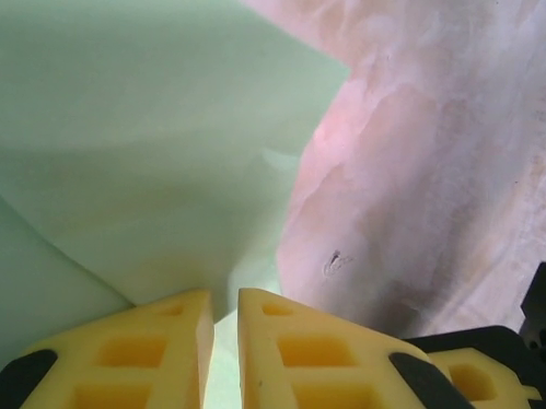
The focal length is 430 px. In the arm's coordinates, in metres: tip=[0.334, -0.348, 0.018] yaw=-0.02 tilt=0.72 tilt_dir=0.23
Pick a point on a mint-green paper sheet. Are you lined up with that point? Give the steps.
Mint-green paper sheet: pixel (119, 116)
Where the gripper would land, going straight down: (214, 301)
Error right in the picture ~ -0.020 m
Error up in the picture ~ 0.045 m
Picture right, in the arm's axes = (cos(yaw), sin(yaw)) = (cos(-0.02), sin(-0.02)) = (1.000, -0.020)
Picture up, in the arm's axes = (-sin(yaw), cos(yaw)) = (0.020, 1.000)
Move = error right * picture right + error up * picture up = -0.020 * (1.000, -0.020) + 0.045 * (0.020, 1.000) = (-0.019, 0.045) m
Target = tip + move = (0.334, -0.348) + (-0.019, 0.045) = (0.315, -0.303) m
Length of the move = sqrt((-0.019)**2 + 0.045**2) = 0.049 m
Lined up (within 0.02 m)? 0.049 >= 0.02, so no
